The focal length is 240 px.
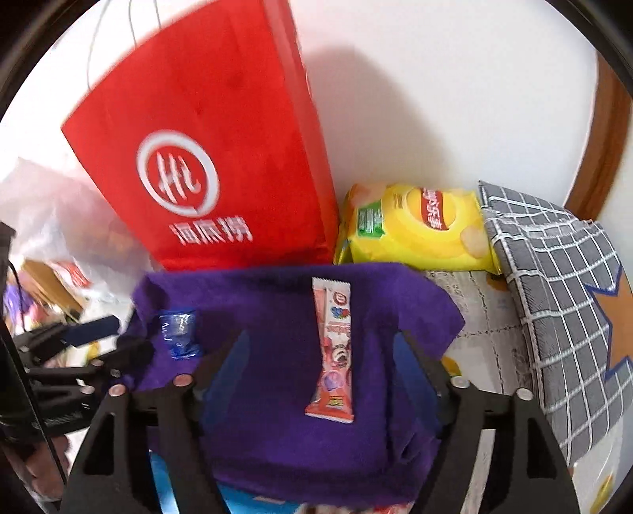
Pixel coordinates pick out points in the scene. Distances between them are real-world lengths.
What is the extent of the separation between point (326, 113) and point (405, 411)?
29.8cm

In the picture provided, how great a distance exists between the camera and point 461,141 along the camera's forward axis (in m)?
0.242

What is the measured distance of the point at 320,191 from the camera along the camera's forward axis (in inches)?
7.43

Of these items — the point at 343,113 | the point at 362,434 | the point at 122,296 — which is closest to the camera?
the point at 362,434

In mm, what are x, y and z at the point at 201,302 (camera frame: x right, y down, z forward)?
(-147, 41, 271)

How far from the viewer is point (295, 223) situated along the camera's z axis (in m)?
0.196

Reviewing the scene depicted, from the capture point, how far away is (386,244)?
0.764 feet

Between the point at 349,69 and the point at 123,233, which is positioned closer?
the point at 349,69

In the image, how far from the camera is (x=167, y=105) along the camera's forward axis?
0.367 ft

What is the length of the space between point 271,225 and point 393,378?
16.3cm

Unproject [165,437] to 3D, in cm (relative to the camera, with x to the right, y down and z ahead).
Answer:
(-4.3, 4.6, 4.4)

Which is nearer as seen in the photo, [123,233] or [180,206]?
[180,206]

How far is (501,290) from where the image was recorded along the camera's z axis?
0.217 meters

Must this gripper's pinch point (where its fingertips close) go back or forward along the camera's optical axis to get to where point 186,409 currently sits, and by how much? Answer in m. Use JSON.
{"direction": "back", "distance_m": 0.071}

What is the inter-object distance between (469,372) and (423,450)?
3.51 inches

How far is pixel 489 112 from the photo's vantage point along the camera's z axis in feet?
0.659

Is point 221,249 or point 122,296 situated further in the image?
point 122,296

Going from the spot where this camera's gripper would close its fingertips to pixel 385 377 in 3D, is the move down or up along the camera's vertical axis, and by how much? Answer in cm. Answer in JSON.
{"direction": "down", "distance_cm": 5.4}

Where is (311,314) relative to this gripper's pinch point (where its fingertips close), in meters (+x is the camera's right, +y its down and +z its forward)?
(-0.012, 0.008, 0.110)

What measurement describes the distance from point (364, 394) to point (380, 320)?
2.67 inches

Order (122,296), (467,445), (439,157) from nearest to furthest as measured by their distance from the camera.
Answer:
(467,445)
(439,157)
(122,296)

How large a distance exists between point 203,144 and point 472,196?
0.991 feet

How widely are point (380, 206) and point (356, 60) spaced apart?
0.548 feet

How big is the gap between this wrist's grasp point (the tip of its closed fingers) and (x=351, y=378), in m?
0.089

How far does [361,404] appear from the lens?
0.178 metres

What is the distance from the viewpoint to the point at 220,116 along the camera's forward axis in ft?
0.402

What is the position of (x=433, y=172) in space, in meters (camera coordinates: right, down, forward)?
(0.147, -0.128, 0.281)
